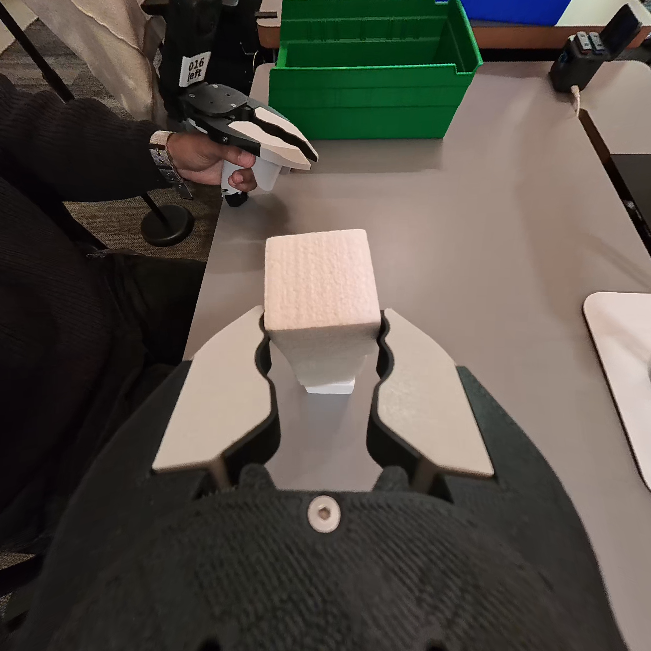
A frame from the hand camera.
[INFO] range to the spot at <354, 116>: 0.42 m
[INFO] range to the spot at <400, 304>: 0.34 m
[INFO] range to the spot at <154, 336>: 0.41 m
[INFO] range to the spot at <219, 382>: 0.08 m
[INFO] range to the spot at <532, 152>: 0.44 m
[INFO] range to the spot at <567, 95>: 0.49 m
